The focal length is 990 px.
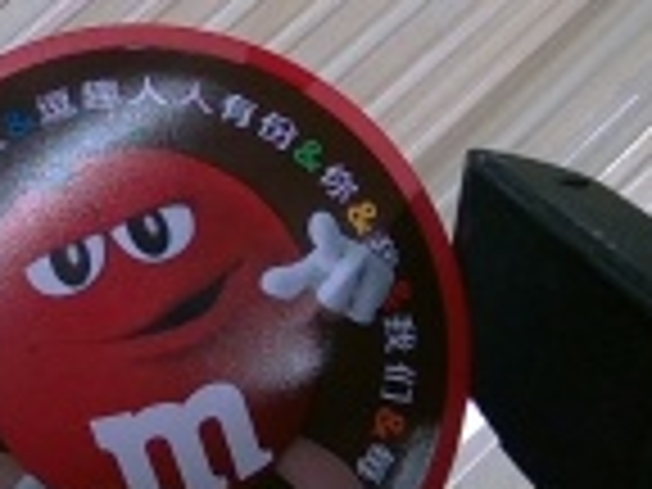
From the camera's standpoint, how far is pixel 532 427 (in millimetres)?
96

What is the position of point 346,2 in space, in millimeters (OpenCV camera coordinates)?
(3, -46, 193)

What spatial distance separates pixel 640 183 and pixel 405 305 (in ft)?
0.402

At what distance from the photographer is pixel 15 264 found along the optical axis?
83 millimetres

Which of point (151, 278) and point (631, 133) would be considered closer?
point (151, 278)

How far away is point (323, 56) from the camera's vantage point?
0.625 feet

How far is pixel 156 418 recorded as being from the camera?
8.5 centimetres

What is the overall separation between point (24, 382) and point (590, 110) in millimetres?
147

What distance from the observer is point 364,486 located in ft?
0.295

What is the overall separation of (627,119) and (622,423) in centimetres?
12.9

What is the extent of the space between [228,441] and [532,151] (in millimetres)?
126

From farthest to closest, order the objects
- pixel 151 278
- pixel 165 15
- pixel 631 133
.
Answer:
pixel 631 133 > pixel 165 15 > pixel 151 278

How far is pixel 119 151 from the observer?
8.6 centimetres

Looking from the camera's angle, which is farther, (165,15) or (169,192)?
(165,15)

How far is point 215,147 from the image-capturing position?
0.088m

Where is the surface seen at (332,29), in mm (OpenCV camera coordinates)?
(1, -41, 192)

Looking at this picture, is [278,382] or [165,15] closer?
[278,382]

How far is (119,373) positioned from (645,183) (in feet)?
0.467

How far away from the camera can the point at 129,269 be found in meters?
0.085

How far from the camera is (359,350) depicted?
0.091m

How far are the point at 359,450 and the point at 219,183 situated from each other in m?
0.026

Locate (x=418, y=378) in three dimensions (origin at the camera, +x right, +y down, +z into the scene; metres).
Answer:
(0.008, 0.012, 0.092)

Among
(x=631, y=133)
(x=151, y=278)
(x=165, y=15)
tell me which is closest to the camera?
(x=151, y=278)
